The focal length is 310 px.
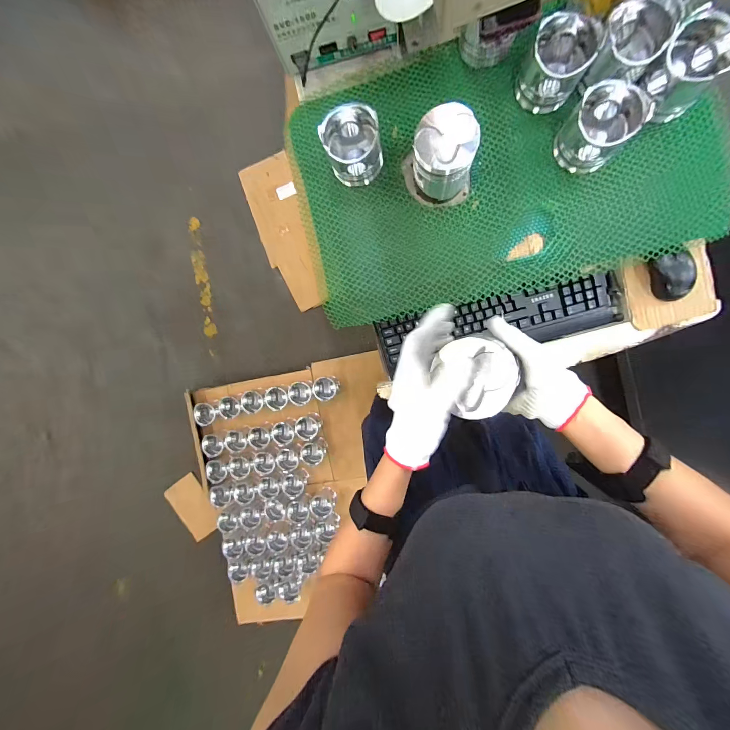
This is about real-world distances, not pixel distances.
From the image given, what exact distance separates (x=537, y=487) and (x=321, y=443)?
988 mm

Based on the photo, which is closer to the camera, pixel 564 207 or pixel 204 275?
pixel 564 207

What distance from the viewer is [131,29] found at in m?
1.426

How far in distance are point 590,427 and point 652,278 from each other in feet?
1.367

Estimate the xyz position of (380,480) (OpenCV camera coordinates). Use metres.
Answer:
(0.018, 0.131, 0.354)

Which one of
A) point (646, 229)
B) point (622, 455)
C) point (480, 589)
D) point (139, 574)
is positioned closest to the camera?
point (480, 589)

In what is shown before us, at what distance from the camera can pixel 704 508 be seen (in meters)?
0.304

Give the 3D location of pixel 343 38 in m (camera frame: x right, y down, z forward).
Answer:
(-0.037, -0.561, 0.537)

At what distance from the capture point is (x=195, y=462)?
1526 millimetres

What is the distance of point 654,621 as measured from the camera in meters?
0.173

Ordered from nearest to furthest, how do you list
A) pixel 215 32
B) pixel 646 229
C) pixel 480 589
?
pixel 480 589 → pixel 646 229 → pixel 215 32

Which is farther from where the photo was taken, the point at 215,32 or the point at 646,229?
the point at 215,32

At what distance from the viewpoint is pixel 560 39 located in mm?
476

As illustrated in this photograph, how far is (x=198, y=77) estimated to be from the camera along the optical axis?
5.246 feet

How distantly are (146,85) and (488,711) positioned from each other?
89.75 inches

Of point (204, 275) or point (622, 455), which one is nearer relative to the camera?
point (622, 455)

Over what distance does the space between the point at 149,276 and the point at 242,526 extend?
49.47 inches

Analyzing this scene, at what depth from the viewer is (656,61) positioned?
1.476 feet

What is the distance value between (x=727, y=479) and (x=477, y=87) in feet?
3.439

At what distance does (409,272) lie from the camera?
1.831 feet

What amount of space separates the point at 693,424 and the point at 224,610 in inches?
76.00

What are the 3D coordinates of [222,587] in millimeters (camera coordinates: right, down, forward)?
(-685, 1071, 1500)

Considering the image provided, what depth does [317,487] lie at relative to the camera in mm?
1275
